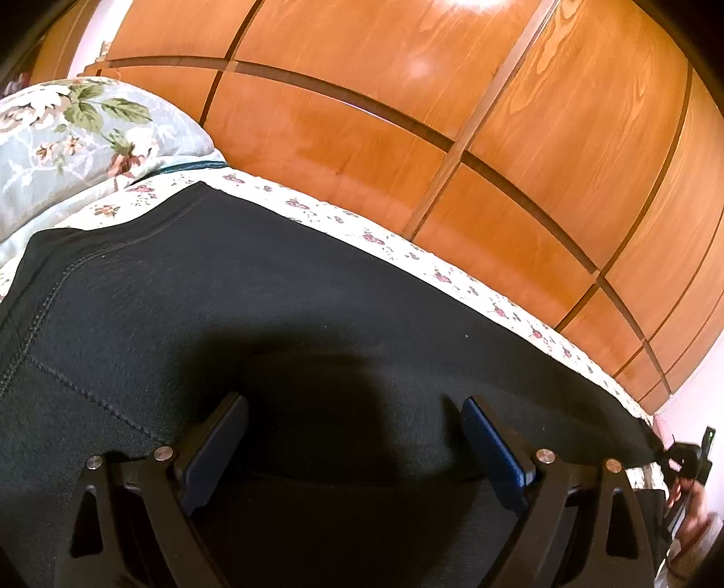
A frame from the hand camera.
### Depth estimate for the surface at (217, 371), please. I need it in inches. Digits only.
4.4

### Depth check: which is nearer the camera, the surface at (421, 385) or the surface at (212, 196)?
surface at (421, 385)

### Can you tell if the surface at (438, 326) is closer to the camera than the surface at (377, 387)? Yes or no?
no

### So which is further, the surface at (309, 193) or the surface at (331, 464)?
surface at (309, 193)

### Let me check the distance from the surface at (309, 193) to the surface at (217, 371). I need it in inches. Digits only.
13.7

